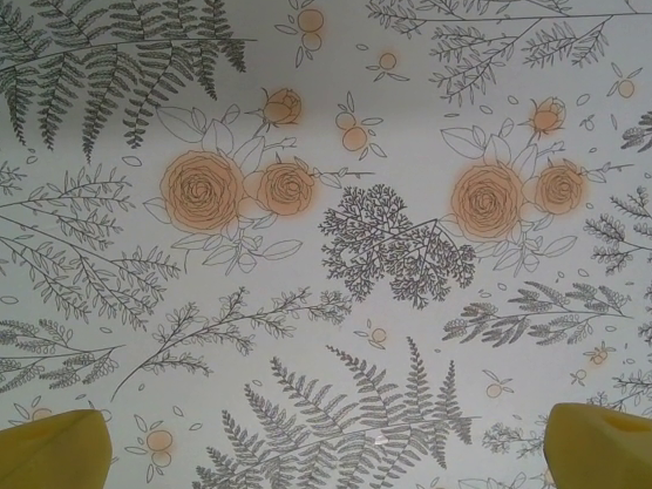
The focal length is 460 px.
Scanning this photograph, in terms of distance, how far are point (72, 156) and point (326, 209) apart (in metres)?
0.125

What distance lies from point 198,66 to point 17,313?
0.150 meters

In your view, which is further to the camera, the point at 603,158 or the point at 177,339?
the point at 603,158

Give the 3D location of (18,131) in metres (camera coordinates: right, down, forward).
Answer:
(-0.146, -0.053, 0.213)

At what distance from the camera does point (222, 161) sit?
0.226 m

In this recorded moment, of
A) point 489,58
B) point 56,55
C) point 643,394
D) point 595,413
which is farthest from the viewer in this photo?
point 643,394

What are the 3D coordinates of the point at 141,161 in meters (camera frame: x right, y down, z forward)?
(-0.090, -0.040, 0.221)

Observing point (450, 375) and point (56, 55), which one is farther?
point (450, 375)

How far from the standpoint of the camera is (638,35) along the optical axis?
0.817 ft

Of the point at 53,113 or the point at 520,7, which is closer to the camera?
the point at 53,113

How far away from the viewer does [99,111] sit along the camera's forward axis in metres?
0.217

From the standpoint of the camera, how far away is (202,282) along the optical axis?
228mm

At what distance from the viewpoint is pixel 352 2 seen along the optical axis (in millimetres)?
229

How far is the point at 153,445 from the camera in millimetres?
229

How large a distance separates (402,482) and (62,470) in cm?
21.2

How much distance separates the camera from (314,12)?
227 mm

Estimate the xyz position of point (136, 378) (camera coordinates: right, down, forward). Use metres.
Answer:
(-0.096, 0.068, 0.226)

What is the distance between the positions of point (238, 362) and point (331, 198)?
96 mm

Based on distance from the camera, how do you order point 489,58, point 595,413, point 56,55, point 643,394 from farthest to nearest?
point 643,394 → point 489,58 → point 56,55 → point 595,413

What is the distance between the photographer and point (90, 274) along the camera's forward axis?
221 mm

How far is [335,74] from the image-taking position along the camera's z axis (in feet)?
0.755

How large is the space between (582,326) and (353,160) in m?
0.158

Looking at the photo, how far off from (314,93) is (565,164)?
139mm
